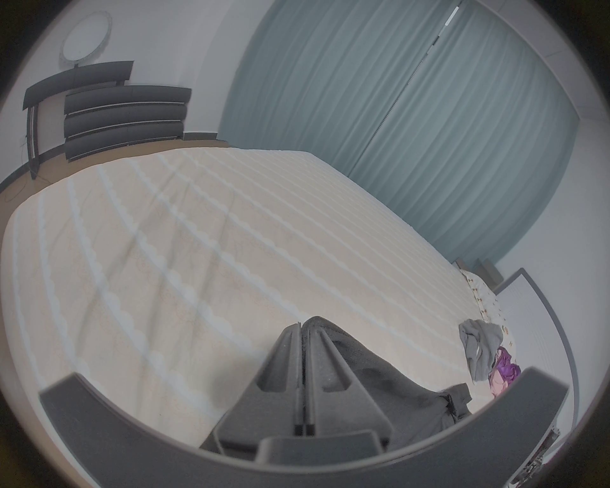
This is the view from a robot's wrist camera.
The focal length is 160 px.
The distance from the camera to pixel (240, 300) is 7.6 in.
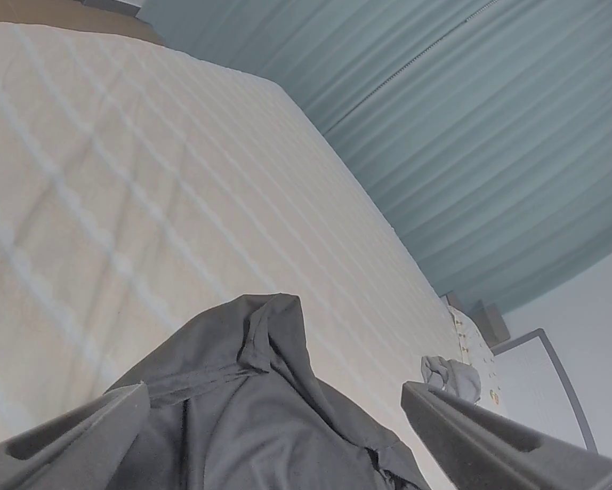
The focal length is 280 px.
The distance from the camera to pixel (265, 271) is 15.2 in.
